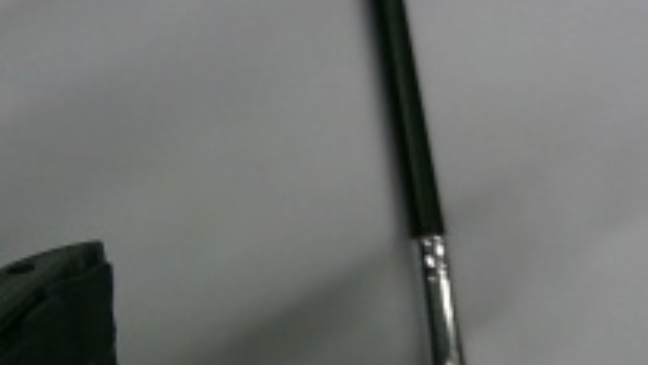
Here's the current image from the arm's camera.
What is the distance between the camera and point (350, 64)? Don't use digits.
One hundred forty-eight millimetres.

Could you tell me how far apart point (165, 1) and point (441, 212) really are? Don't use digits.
Seventy-one millimetres.

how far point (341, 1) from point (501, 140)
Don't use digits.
Forty-six millimetres.

